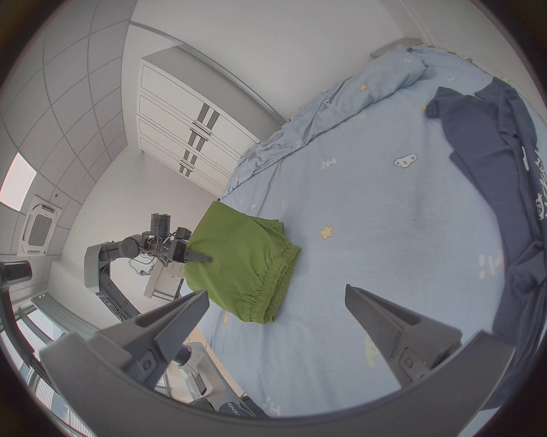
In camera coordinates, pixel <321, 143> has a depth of 20.6 in.
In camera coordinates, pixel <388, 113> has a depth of 12.5 in.
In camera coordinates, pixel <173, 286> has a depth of 114.5 in.
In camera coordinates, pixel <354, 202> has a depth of 11.8 in.
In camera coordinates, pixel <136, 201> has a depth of 102.8 in.
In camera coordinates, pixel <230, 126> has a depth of 49.3 in.
